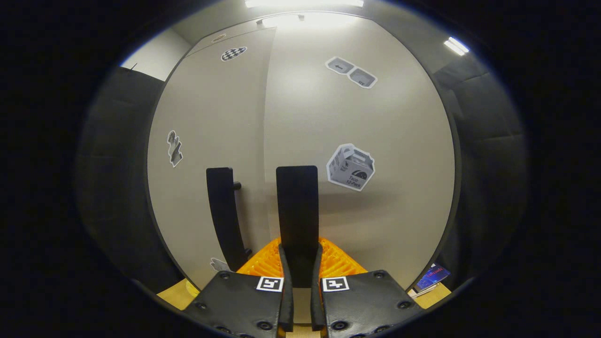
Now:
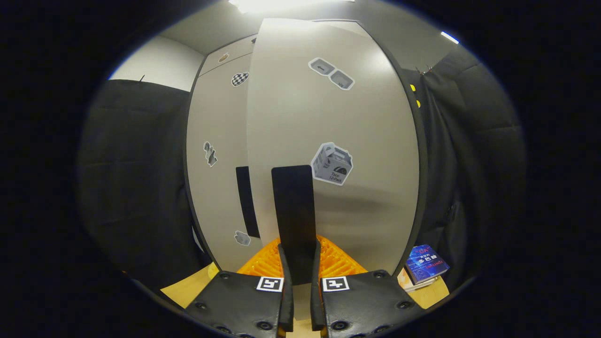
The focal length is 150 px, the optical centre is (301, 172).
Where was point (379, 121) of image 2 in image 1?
[399, 126]
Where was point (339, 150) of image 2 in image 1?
[359, 153]
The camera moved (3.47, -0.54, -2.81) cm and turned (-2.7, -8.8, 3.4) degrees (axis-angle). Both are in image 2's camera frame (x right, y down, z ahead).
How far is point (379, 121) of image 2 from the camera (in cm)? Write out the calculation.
Same point in image 1: (399, 126)
Lens distortion: too large to triangulate
Estimated depth ≈ 13.4 cm
